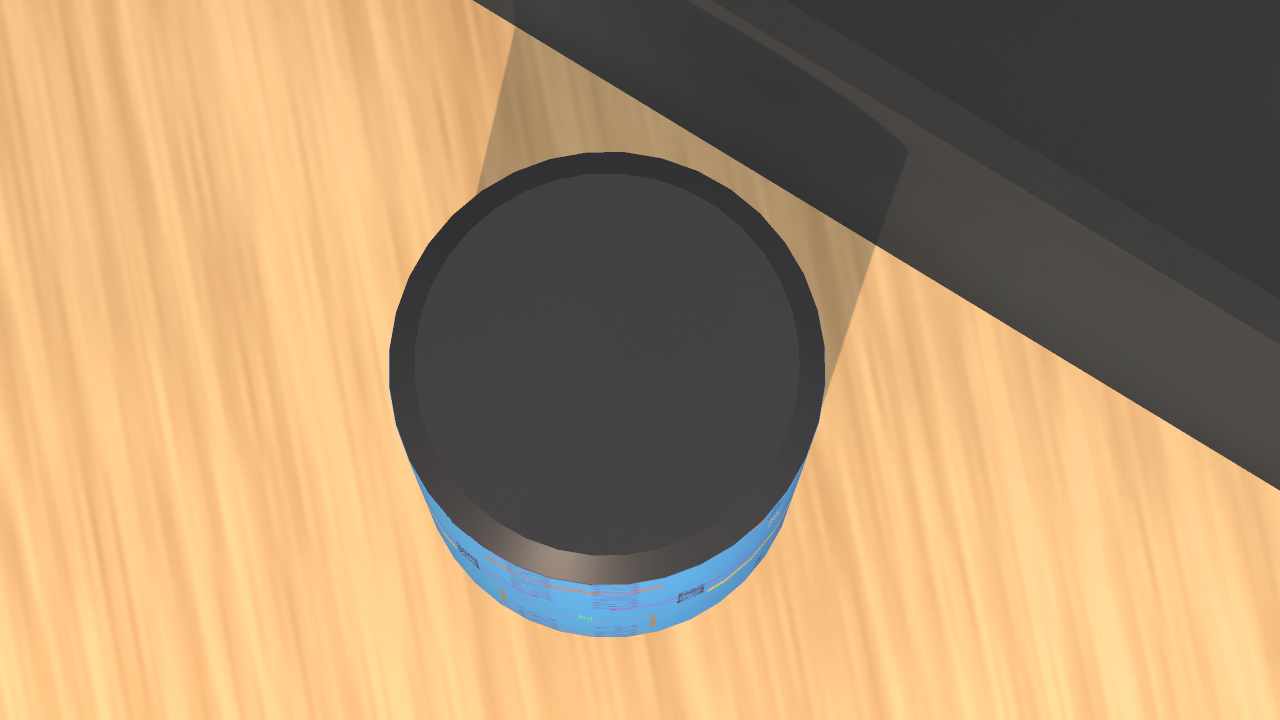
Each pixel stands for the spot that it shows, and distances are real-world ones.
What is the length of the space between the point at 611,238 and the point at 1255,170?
167 millimetres

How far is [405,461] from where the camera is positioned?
0.835 m

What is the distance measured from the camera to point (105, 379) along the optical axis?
836 mm

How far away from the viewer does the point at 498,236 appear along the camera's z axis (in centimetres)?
71.6

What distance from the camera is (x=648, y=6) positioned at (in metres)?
0.757

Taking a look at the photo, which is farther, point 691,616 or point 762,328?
point 691,616

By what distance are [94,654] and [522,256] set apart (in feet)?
0.503

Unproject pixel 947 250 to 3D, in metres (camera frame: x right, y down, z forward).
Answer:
(0.052, -0.019, 0.804)

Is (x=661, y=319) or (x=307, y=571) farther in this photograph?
(x=307, y=571)

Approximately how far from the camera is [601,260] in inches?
28.19

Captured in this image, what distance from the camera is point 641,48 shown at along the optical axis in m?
0.794

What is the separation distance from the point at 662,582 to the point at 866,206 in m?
0.112

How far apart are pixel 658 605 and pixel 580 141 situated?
110 millimetres

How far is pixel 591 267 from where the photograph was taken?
2.349 ft

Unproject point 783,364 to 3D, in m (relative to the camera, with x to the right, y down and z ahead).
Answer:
(0.022, 0.001, 0.714)

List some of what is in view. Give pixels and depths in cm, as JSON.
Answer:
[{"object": "can", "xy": [607, 390], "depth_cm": 71.4}]

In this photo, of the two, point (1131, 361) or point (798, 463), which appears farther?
point (1131, 361)

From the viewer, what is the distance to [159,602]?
2.728 ft
